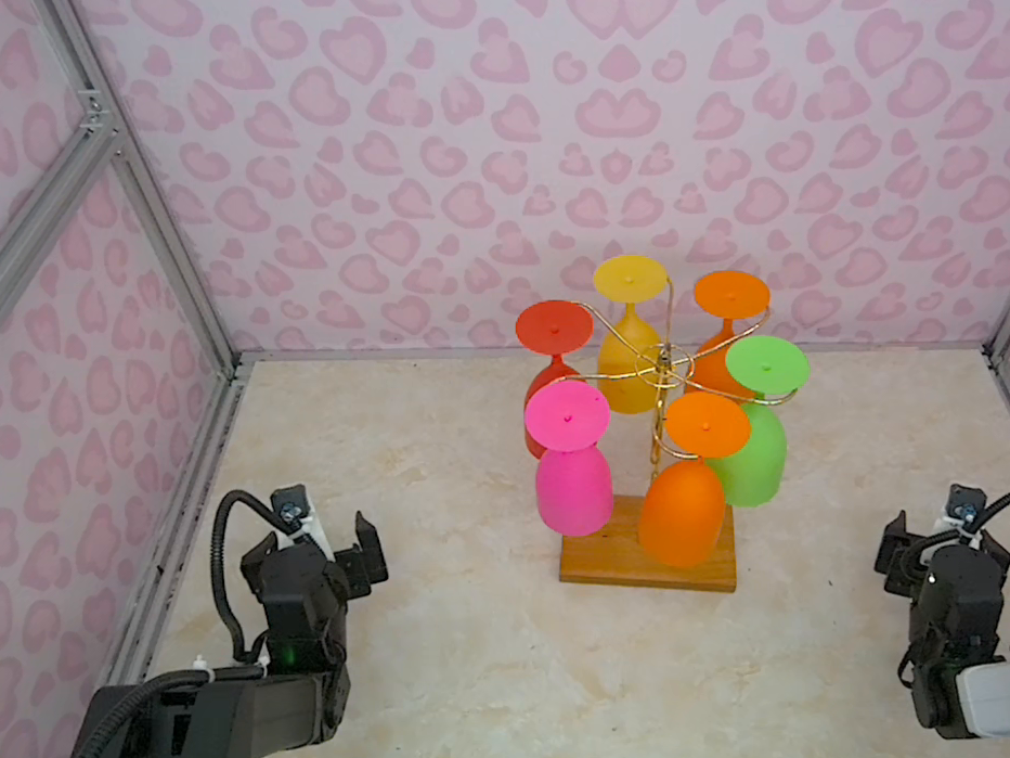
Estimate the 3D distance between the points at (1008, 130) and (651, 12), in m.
0.470
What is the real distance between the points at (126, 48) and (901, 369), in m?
1.092
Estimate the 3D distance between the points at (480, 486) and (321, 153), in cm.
46.5
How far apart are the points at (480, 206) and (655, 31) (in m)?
0.310
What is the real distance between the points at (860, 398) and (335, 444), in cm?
75.2
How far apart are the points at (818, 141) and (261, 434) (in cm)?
84.3
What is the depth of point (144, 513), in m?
1.059
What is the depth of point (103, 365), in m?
0.980
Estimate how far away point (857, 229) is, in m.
1.108
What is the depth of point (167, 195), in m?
1.045
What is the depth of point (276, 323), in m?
1.217
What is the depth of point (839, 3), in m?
0.890
